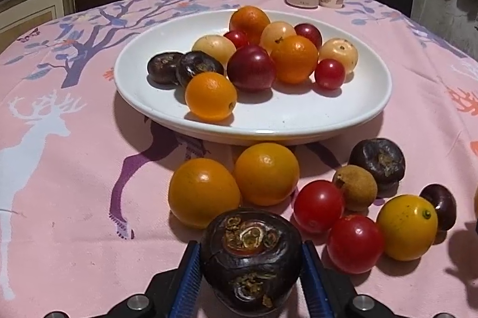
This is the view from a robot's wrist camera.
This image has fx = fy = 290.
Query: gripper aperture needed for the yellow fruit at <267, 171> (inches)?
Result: 1.4 in
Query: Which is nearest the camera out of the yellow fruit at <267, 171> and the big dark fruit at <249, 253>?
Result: the big dark fruit
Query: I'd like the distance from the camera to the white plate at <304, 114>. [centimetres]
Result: 22.3 cm
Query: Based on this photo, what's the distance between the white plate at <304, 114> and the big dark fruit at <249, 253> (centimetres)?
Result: 14.8 cm
